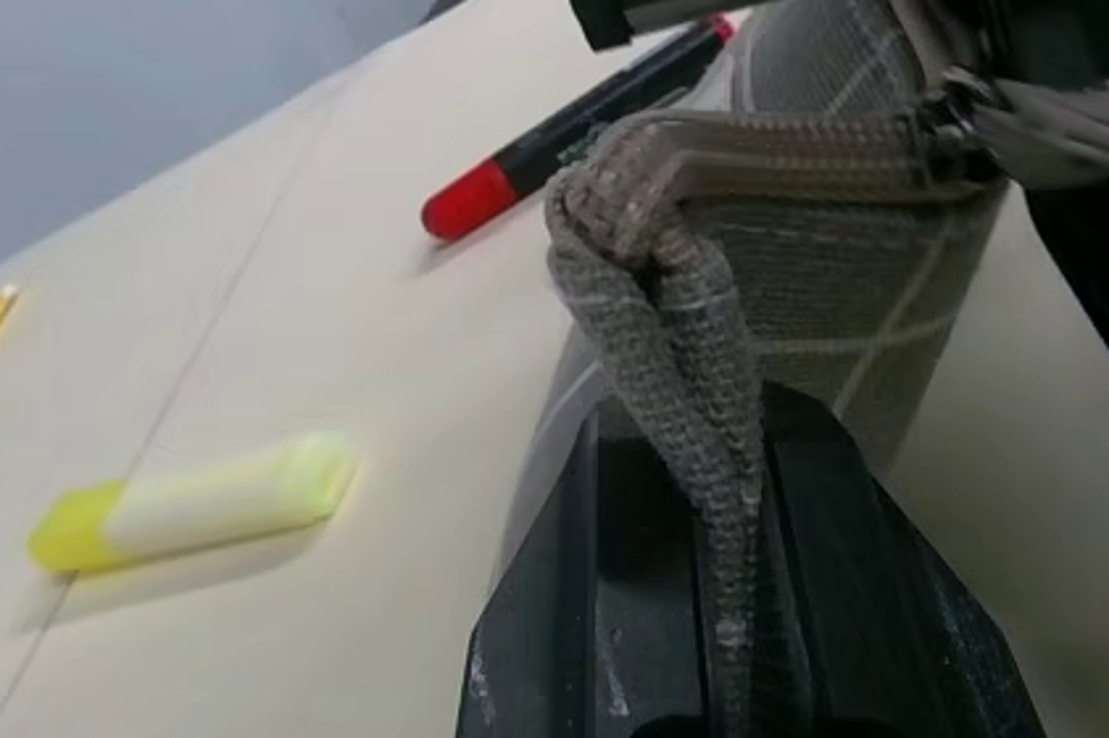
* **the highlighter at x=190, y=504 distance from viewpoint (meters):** 0.313
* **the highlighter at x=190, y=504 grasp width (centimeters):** 2.4
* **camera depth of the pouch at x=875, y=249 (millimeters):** 96
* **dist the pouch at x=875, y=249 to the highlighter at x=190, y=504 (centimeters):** 26.9
